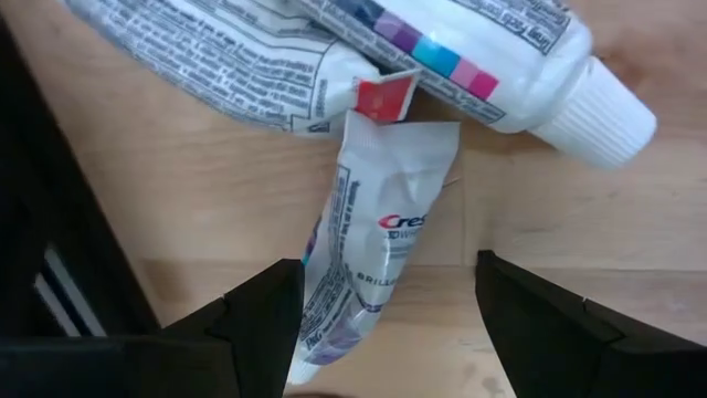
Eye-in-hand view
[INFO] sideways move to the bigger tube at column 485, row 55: 1.1 centimeters right.
